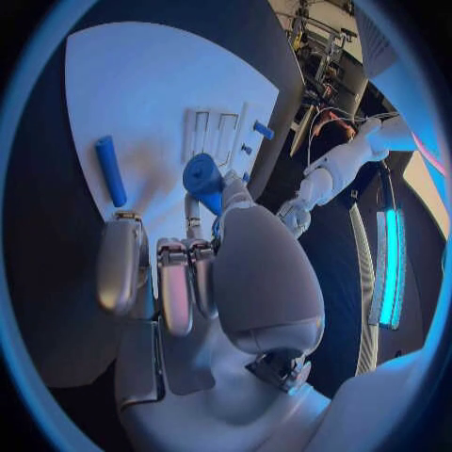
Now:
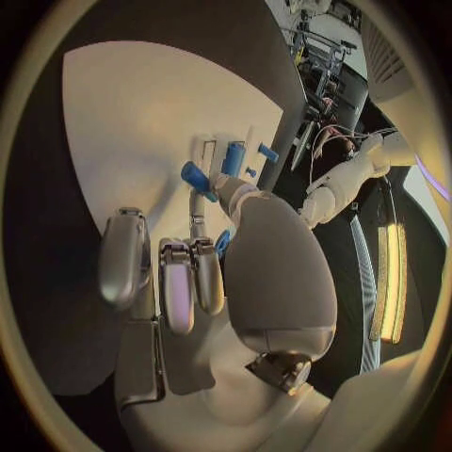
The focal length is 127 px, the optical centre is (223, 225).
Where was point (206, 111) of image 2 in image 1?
[198, 86]
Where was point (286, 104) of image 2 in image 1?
[282, 84]
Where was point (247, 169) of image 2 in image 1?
[242, 147]
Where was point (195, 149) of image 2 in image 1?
[188, 121]
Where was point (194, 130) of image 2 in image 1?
[187, 103]
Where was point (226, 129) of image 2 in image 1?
[219, 104]
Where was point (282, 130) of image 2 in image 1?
[278, 110]
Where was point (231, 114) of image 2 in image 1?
[223, 89]
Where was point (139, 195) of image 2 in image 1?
[135, 166]
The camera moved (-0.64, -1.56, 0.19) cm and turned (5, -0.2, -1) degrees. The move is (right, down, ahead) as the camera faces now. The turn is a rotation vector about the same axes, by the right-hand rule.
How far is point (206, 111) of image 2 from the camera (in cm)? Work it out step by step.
Same point in image 1: (198, 86)
Lens distortion: too large to triangulate
Depth ≈ 11.1 cm
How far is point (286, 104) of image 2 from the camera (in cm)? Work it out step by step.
Same point in image 1: (282, 84)
Lens distortion: too large to triangulate
Depth ≈ 26.1 cm
